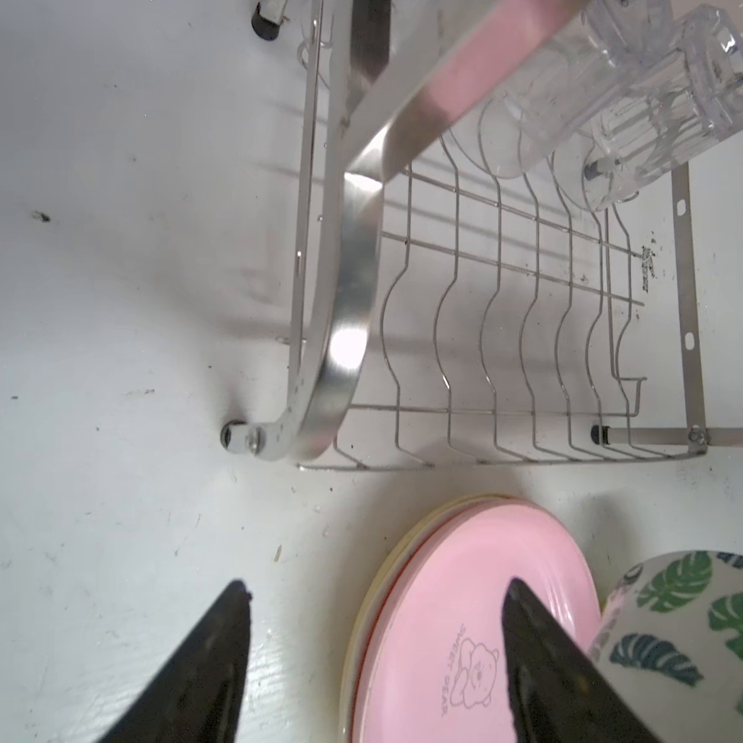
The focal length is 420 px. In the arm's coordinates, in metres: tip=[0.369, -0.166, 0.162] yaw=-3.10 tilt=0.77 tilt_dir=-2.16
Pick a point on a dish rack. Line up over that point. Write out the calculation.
Dish rack: pixel (491, 307)
Spot straight below the gripper: (228, 497)
Offset right in the image: about 0.184 m
Offset up in the image: about 0.113 m
Image right, in the arm's axes = (cos(yaw), sin(yaw)) = (cos(-3.10), sin(-3.10)) = (-0.999, -0.042)
Image up, in the arm's axes = (-sin(yaw), cos(yaw)) = (0.042, -0.999)
Move = offset right * image right + offset up * image up = 0.184 * (-0.999, -0.042) + 0.113 * (0.042, -0.999) = (-0.179, -0.121) m
Goal = tip + move = (0.369, -0.166) + (-0.179, -0.121) = (0.190, -0.287) m
Distance to move = sqrt((-0.179)^2 + (-0.121)^2) = 0.216 m
Lined up to begin with (within 0.02 m)? 0.216 >= 0.02, so no
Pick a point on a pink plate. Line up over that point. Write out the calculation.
Pink plate: pixel (433, 676)
Spot straight below the gripper: (228, 497)
Offset right in the image: about 0.111 m
Offset up in the image: about -0.100 m
Image right, in the arm's axes = (cos(yaw), sin(yaw)) = (cos(-3.10), sin(-3.10)) = (-0.999, -0.042)
Image up, in the arm's axes = (-sin(yaw), cos(yaw)) = (0.042, -0.999)
Move = offset right * image right + offset up * image up = 0.111 * (-0.999, -0.042) + (-0.100) * (0.042, -0.999) = (-0.115, 0.095) m
Goal = tip + move = (0.369, -0.166) + (-0.115, 0.095) = (0.254, -0.071) m
Distance to move = sqrt((-0.115)^2 + 0.095^2) = 0.149 m
Lined up to begin with (within 0.02 m)? 0.149 >= 0.02, so no
